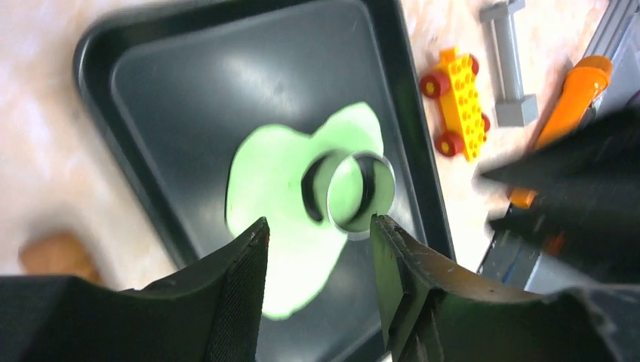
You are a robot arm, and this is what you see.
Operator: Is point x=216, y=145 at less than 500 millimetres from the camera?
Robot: Yes
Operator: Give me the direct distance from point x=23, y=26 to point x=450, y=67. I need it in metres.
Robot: Approximately 0.312 metres.
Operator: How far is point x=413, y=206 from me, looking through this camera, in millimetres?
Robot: It's about 345 millimetres away.
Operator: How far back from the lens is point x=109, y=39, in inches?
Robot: Maybe 7.1 inches.
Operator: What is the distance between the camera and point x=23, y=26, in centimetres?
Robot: Somewhere near 17.4 centimetres.
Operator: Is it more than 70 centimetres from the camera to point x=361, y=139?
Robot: No
